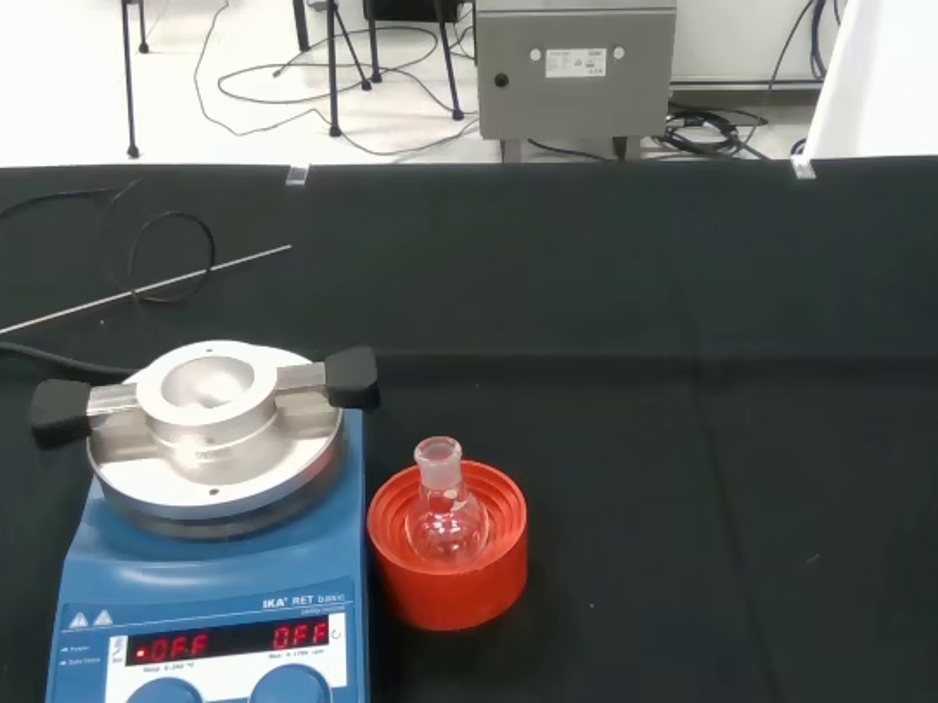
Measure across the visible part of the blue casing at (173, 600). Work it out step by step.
Real size: about 15.8 cm
Opposite edges: (59, 603), (365, 596)
Size in the image = sqrt((365 - 59)^2 + (603 - 596)^2) = 306 px
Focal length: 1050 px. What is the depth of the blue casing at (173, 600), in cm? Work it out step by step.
Depth = focal length * real size / size in the image = 1050 * 15.8 / 306 = 54.2 cm
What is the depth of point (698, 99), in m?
2.78
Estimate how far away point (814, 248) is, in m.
0.94
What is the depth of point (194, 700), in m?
0.53
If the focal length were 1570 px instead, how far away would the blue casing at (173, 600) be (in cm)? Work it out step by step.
Depth = focal length * real size / size in the image = 1570 * 15.8 / 306 = 81.1 cm
